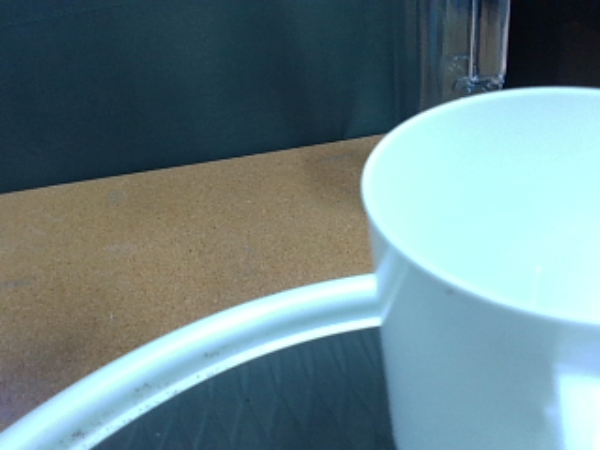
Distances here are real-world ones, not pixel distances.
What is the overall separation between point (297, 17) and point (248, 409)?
1.906 ft

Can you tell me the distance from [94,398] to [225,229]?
42.7 centimetres

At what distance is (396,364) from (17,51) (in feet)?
2.170

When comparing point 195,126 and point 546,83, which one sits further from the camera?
point 195,126

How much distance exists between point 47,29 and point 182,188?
0.734 feet

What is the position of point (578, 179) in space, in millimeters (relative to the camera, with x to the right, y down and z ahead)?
(63, -11, 135)

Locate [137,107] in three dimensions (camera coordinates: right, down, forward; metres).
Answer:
(-0.204, -0.139, 0.687)

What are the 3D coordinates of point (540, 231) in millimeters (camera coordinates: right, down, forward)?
(58, 2, 146)

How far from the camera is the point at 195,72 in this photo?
679mm

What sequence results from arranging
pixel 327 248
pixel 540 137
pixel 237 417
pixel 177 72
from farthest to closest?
pixel 177 72
pixel 327 248
pixel 237 417
pixel 540 137

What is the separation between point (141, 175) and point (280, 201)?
0.197m

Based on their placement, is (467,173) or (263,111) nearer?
(467,173)

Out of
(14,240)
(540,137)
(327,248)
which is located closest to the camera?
(540,137)

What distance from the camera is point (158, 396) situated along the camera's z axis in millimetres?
168

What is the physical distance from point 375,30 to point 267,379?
594 mm

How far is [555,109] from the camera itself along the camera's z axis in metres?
0.127

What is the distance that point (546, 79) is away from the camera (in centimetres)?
44.3

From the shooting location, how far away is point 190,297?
495 millimetres

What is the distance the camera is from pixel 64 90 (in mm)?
666

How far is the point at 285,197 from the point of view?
0.624 m

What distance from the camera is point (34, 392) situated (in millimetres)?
423

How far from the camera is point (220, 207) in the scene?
62.1 cm

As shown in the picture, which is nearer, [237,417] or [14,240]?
[237,417]
